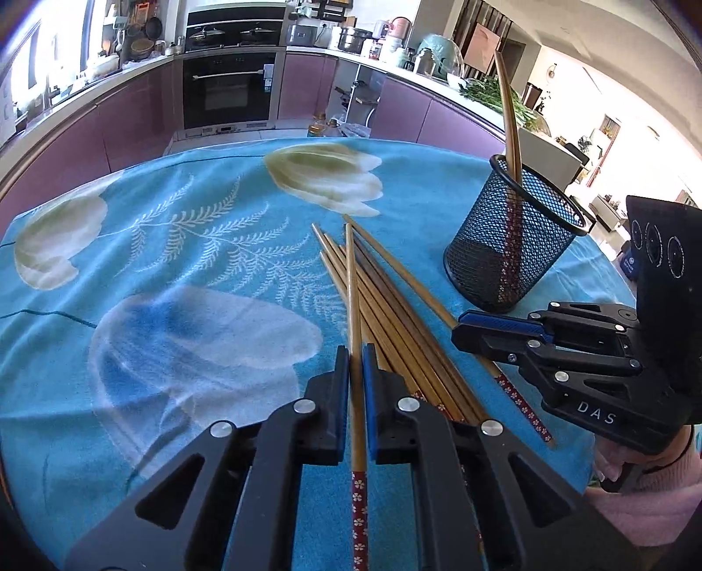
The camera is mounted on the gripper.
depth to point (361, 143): 0.308 m.
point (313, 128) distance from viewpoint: 1.631 m.
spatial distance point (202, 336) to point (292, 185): 0.165 m.
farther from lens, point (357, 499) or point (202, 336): Point (202, 336).
